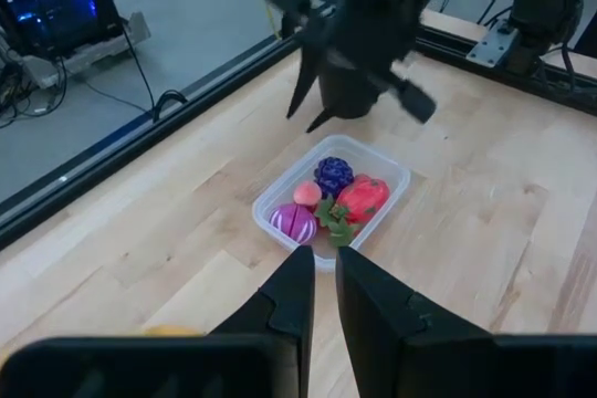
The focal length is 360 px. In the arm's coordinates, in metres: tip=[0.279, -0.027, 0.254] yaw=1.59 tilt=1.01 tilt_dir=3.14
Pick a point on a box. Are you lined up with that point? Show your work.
Box: at (269, 205)
Going straight down, the gripper lands: below the picture
Gap right in the picture ≈ -0.032 m
Gap up in the picture ≈ 0.198 m
Picture right, in the arm's axes = (cos(yaw), sin(yaw)) = (cos(1.59), sin(1.59)) = (-0.019, 1.000)
Picture up, in the arm's axes = (-sin(yaw), cos(yaw)) = (-1.000, -0.019)
Move = gap right · picture right + gap up · picture up = -0.032 · (-0.019, 1.000) + 0.198 · (-1.000, -0.019) = (-0.197, -0.036) m
Target = tip + move = (0.279, -0.027) + (-0.197, -0.036) = (0.082, -0.063) m
Distance to move = √((-0.197)² + (-0.036)²) = 0.200 m
Lined up (within 0.02 m)? 0.200 ≥ 0.02, so no
